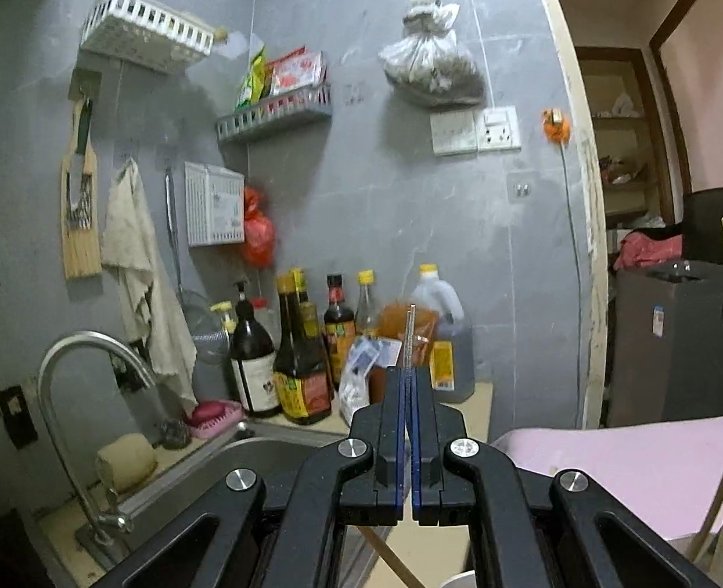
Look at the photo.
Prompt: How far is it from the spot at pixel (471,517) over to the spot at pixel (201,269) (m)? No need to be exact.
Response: My estimate is 0.72 m.

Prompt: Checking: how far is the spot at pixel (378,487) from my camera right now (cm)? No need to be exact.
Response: I'd estimate 7 cm.

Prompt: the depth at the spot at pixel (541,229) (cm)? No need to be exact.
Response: Close to 60 cm.

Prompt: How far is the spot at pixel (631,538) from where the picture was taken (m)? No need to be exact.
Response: About 0.04 m.

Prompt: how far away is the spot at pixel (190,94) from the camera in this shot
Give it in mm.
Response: Close to 617 mm.

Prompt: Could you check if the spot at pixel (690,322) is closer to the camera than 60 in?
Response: yep

